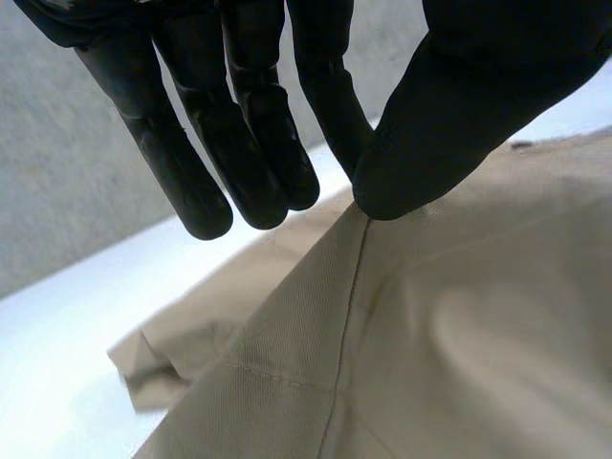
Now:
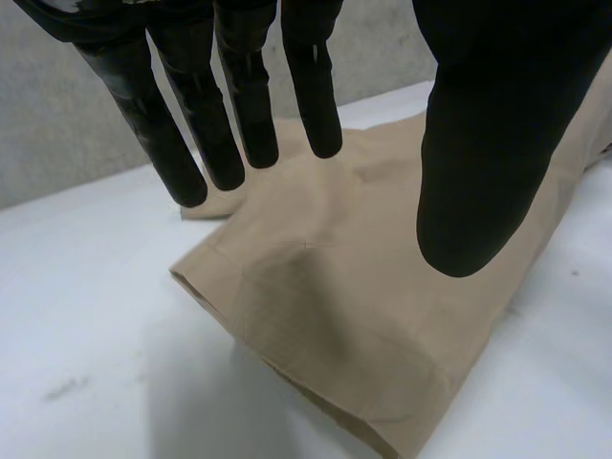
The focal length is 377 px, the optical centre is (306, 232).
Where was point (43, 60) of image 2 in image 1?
[11, 138]
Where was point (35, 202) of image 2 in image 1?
[20, 294]
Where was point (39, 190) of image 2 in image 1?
[23, 279]
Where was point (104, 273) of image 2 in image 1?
[112, 413]
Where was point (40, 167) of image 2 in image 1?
[21, 254]
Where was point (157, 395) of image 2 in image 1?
out of view
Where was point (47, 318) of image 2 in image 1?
out of view
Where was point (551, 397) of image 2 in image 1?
out of view
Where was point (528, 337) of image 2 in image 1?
out of view
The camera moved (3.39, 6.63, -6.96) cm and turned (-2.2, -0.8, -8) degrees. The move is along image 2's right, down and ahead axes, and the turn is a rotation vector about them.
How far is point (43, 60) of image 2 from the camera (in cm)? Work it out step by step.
Same point in image 1: (11, 138)
Lens distortion: small
With the camera's turn undone = (11, 138) rotated by (2.2, 0.8, 8) degrees = (33, 84)
Parallax in y = 84 - 60 = 24 px
Pixels from centre = 84 - 232 = -148 px
Depth = (focal length * move down - pixels from centre * move ahead) / parallax = (377 * 6.63 - (-148) * (-6.96)) / 24 = (2499.51 - 1030.08) / 24 = 1469.43 / 24 = 61.2 cm
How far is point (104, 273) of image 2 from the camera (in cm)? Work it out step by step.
Same point in image 1: (112, 413)
Lens distortion: small
With the camera's turn undone = (112, 413) rotated by (2.2, 0.8, 8) degrees = (100, 367)
Parallax in y = 367 - 273 = 94 px
Pixels from centre = 367 - 232 = 135 px
Depth = (focal length * move down - pixels from centre * move ahead) / parallax = (377 * 6.63 - 135 * (-6.96)) / 94 = (2499.51 - (-939.6)) / 94 = 3439.11 / 94 = 36.6 cm
